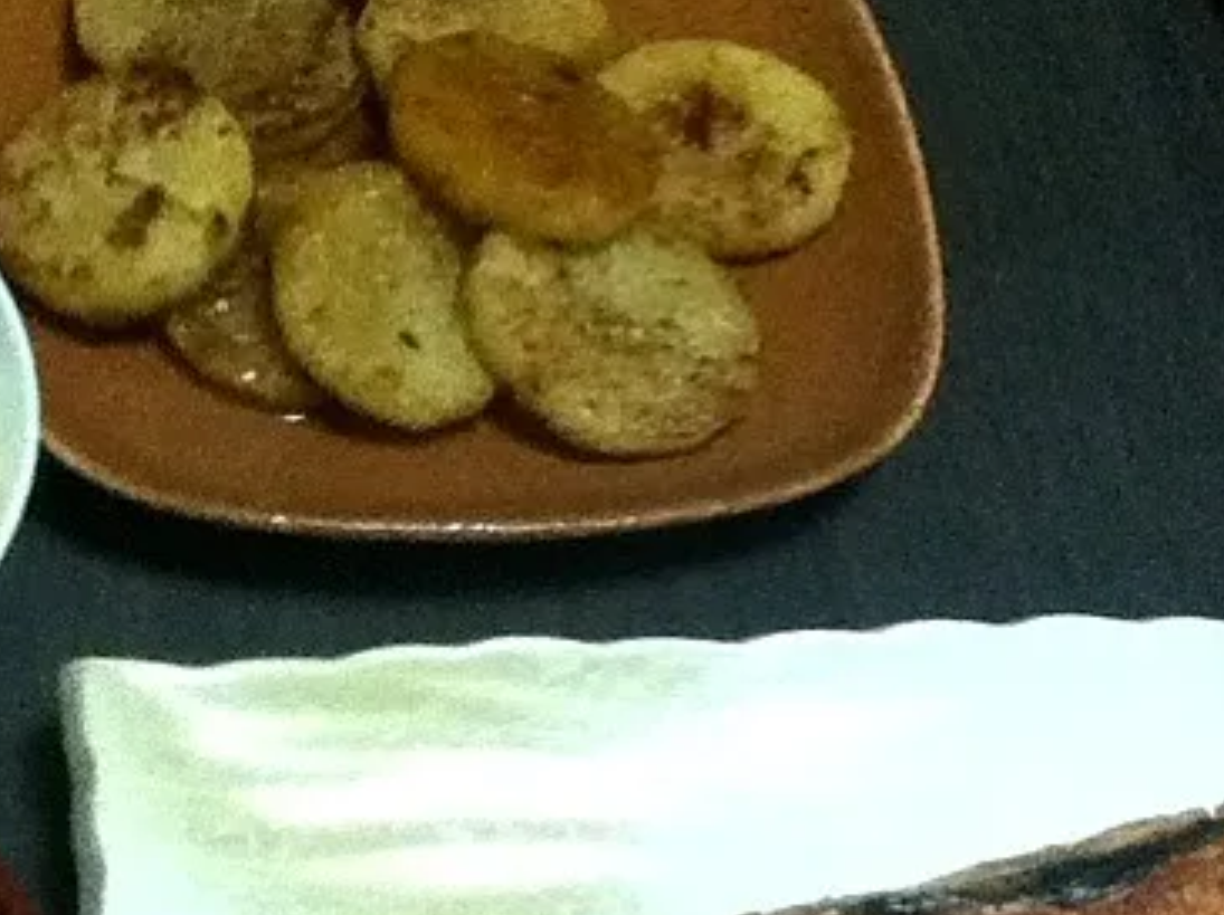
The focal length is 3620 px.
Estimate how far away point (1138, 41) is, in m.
0.597
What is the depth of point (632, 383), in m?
0.508
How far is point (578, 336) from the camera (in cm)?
51.0
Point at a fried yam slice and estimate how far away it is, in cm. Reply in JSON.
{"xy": [615, 340], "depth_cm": 51.1}
